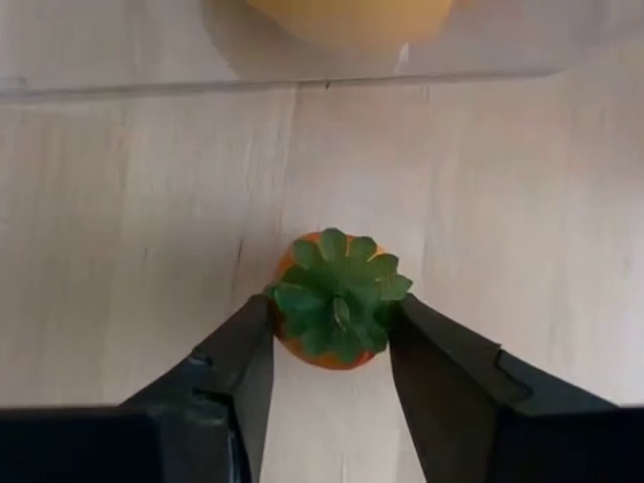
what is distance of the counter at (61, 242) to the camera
around 123 mm
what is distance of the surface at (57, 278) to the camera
around 123 mm
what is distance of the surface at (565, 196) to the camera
around 153 mm
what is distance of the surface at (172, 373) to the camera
around 65 mm
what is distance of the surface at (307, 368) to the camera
around 137 mm
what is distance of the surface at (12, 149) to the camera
around 121 mm
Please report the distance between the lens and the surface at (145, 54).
around 128 mm
